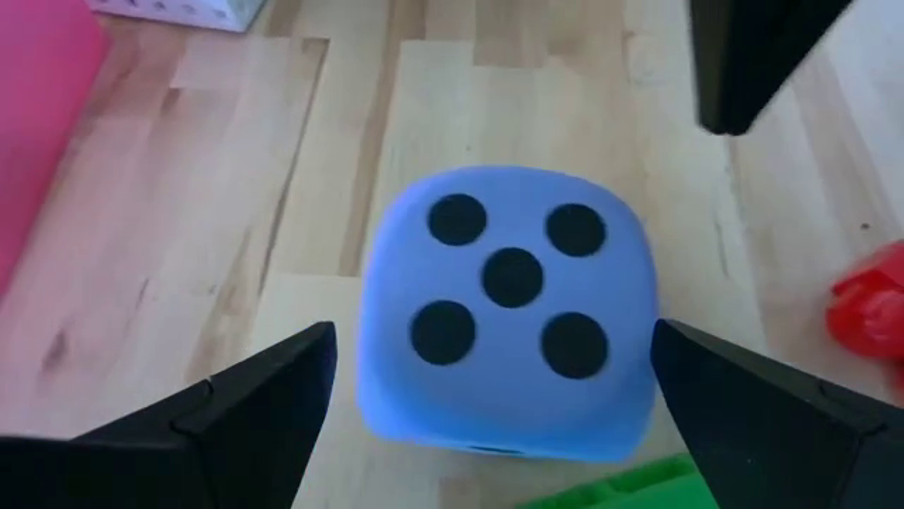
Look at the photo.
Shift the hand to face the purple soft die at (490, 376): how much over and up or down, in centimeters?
left 0.2 cm, then down 0.9 cm
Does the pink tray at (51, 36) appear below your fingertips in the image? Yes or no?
no
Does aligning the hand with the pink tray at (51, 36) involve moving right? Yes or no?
no
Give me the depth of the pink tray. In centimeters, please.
about 23.6 cm
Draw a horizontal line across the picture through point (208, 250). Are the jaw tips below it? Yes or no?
yes
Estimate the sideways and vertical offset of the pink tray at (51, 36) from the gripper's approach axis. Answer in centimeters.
left 22.1 cm, then up 8.4 cm
